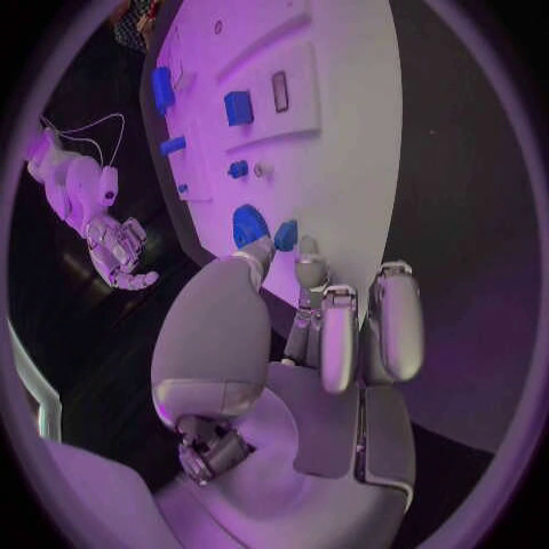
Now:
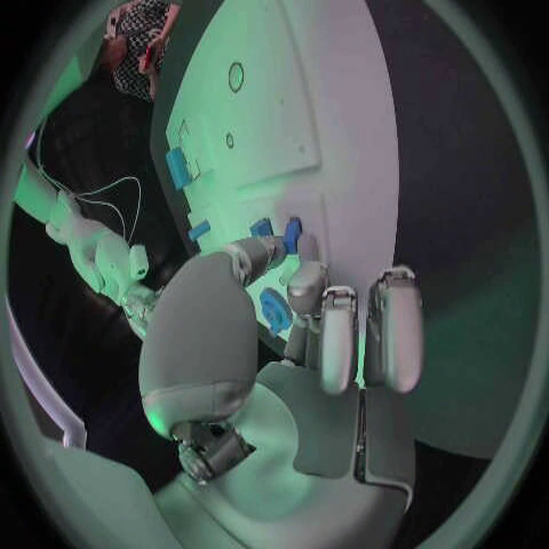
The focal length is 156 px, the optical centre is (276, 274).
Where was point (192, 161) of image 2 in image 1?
[177, 66]
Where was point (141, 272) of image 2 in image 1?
[109, 196]
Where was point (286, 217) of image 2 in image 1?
[269, 82]
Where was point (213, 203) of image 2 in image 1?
[192, 112]
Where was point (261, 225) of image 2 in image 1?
[238, 94]
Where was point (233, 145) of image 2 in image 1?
[222, 31]
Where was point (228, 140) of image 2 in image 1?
[217, 29]
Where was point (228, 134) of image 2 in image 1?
[218, 23]
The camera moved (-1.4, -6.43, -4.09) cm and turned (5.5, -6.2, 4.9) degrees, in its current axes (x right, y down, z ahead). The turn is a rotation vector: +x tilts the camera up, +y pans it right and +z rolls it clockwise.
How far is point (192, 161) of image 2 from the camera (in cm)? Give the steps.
Same point in image 1: (177, 66)
Lens distortion: too large to triangulate
Depth by eye ≈ 17.7 cm
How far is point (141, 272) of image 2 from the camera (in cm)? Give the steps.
Same point in image 1: (109, 196)
Lens distortion: too large to triangulate
Depth by eye ≈ 24.6 cm
